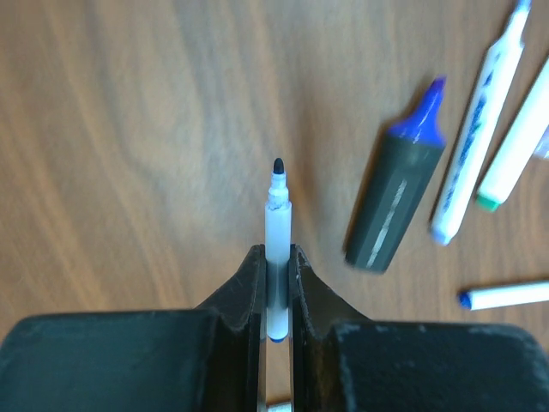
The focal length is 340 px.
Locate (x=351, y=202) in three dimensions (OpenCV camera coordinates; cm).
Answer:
(3.7, -0.5, 17.7)

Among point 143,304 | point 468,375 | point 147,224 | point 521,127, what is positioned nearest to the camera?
point 468,375

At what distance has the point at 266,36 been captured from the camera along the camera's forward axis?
14.8 cm

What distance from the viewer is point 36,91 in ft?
0.530

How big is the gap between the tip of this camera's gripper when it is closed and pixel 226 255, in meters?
0.053

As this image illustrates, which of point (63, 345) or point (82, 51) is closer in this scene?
point (63, 345)

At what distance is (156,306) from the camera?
210 mm

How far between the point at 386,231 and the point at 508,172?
0.062 metres

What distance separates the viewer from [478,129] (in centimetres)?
15.1

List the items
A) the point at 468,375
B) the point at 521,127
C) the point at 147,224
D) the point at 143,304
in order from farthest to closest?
the point at 143,304, the point at 147,224, the point at 521,127, the point at 468,375

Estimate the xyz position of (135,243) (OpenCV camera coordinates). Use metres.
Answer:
(-0.083, 0.018, 0.193)

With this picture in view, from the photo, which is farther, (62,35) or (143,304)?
(143,304)

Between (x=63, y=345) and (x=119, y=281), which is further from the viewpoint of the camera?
(x=119, y=281)

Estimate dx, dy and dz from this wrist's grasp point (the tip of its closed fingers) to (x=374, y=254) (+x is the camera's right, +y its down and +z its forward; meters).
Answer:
(0.049, 0.004, 0.024)

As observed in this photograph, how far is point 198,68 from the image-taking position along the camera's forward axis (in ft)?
0.507

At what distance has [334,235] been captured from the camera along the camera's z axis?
18.5cm

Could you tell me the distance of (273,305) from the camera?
4.96 inches

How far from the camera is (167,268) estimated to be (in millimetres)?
198

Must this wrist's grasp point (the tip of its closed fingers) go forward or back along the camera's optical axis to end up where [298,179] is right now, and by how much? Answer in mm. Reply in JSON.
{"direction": "forward", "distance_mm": 24}

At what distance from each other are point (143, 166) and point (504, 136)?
180 mm

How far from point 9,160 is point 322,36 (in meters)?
0.172

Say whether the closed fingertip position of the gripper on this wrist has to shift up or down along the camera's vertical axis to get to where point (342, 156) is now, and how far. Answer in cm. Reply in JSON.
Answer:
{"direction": "up", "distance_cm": 4.5}

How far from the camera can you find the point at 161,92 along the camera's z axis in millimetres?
159

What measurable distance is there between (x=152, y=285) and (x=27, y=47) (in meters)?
0.136

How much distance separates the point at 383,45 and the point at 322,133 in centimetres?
4.6

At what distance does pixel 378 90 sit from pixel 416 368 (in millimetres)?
146

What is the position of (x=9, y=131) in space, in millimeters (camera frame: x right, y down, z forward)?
(-139, -41, 170)
